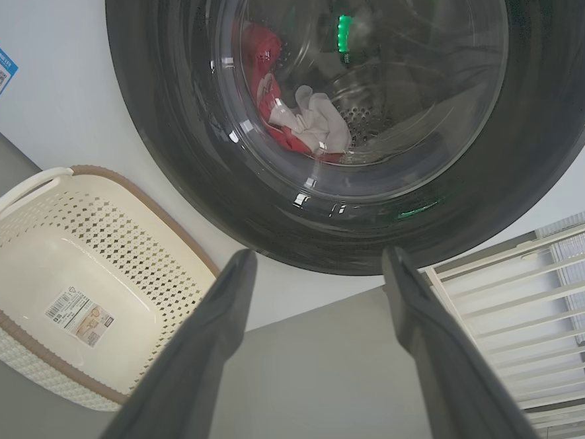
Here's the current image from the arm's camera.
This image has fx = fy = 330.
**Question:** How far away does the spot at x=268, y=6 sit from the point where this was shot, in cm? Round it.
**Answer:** 38 cm.

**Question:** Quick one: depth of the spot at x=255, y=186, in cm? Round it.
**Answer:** 39 cm.

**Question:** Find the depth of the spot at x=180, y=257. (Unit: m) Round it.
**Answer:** 0.52 m.

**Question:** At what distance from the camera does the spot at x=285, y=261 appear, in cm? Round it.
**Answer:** 44 cm.

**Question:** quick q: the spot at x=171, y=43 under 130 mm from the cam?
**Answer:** No.

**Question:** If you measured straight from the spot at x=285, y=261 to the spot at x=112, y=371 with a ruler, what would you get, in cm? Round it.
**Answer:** 29 cm.

